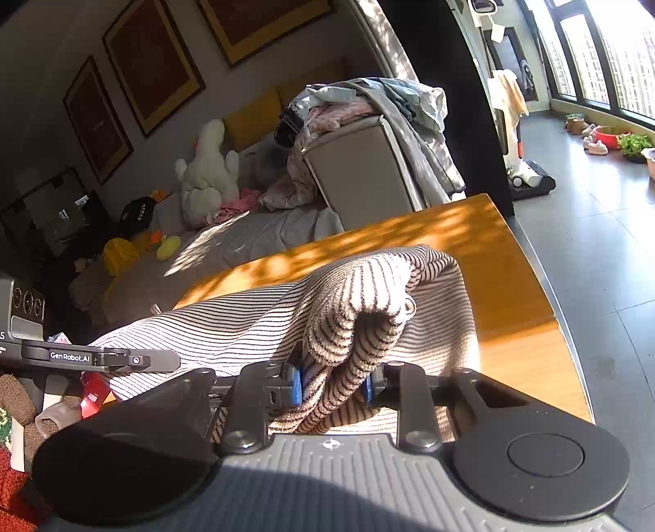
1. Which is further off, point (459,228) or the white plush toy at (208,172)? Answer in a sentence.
In terms of distance to the camera, between point (459,228) and the white plush toy at (208,172) the larger belongs to the white plush toy at (208,172).
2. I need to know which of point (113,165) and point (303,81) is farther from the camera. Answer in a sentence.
Of point (113,165) and point (303,81), the one sitting further away is point (113,165).
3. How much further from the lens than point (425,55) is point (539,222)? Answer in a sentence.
Compared with point (425,55), point (539,222) is farther from the lens by 0.23 meters.
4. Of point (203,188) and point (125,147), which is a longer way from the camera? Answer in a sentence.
In this photo, of point (203,188) and point (125,147), the more distant one is point (125,147).
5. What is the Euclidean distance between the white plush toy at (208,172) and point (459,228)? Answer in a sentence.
The Euclidean distance from the white plush toy at (208,172) to point (459,228) measures 1.48 meters.
